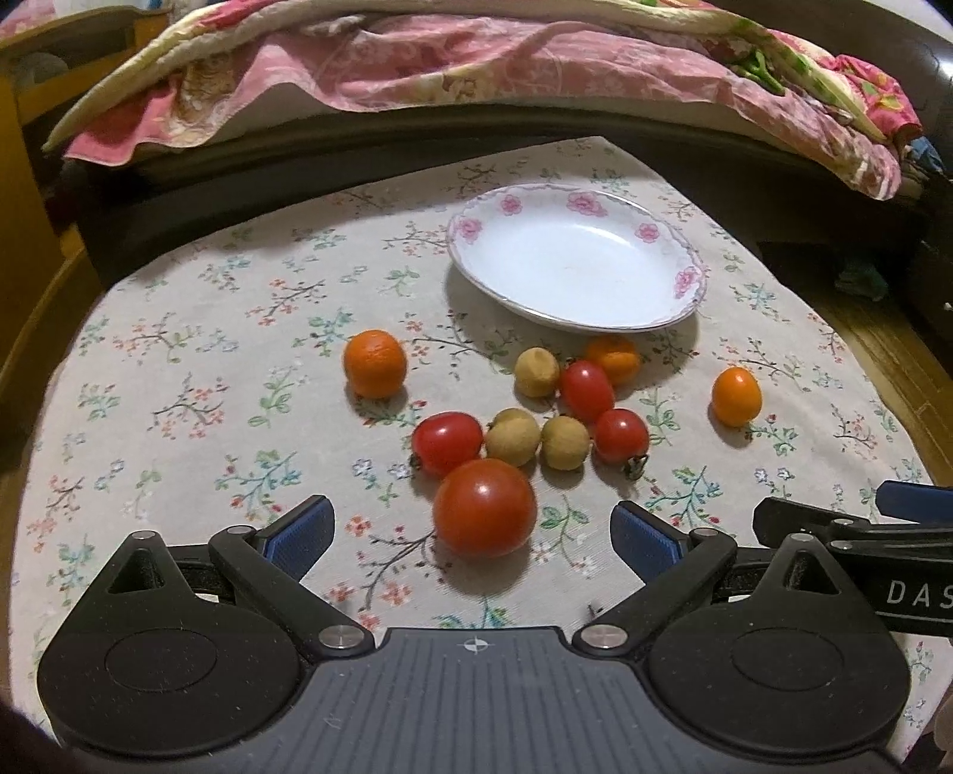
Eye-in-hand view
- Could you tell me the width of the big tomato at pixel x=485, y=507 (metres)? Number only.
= 0.042
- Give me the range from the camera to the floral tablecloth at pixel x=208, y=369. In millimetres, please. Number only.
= 246
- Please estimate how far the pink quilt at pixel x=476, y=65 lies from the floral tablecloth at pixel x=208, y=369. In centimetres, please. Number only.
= 33.4
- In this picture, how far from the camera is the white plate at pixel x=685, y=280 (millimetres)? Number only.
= 289
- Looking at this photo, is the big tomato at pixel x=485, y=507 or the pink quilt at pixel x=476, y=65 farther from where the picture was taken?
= pink quilt
